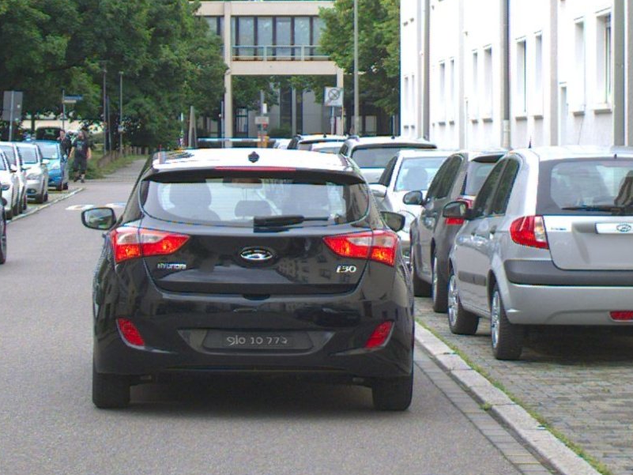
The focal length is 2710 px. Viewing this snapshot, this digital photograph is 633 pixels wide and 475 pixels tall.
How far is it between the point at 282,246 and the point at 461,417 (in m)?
1.88

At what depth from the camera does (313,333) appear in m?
14.2

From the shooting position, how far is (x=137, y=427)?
47.6ft

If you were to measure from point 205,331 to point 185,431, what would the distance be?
23.2 inches

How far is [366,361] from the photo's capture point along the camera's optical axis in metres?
14.2

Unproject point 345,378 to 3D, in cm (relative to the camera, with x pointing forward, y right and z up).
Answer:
(1418, 15, -73)

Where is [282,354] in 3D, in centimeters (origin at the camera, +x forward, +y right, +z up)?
(1419, -18, -61)

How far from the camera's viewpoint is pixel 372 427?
48.1 ft

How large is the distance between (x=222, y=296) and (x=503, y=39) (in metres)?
44.6

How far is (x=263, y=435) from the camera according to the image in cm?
1417

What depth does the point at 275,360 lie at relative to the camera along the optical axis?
560 inches

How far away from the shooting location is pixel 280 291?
46.5 feet

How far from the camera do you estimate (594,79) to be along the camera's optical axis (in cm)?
4496

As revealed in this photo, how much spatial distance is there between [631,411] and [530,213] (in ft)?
9.62

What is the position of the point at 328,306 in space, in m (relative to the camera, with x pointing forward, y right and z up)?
(14.12, 0.06, -0.35)

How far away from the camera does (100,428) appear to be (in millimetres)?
14492
